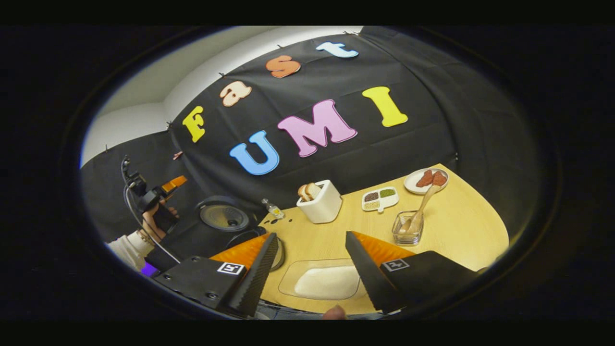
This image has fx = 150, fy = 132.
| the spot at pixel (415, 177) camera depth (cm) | 51.6 |
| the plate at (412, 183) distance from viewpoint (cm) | 49.7 |
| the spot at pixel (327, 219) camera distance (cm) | 57.9 |
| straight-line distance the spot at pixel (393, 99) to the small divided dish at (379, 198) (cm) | 56.3 |
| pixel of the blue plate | Not in frame |
